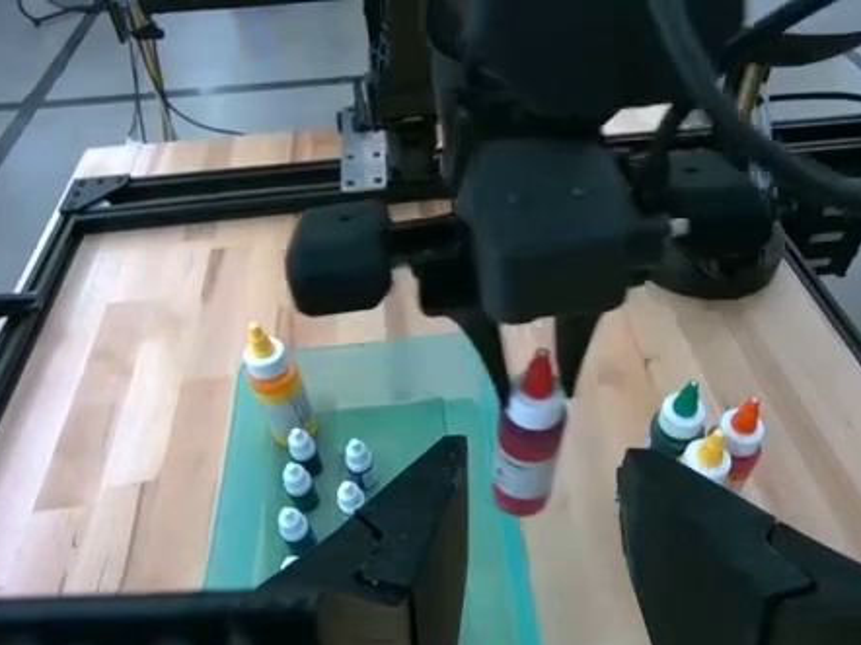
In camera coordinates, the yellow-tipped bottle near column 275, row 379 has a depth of 43 centimeters.
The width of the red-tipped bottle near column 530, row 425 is 3 centimeters.
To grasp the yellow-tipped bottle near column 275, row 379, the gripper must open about 3 centimeters.
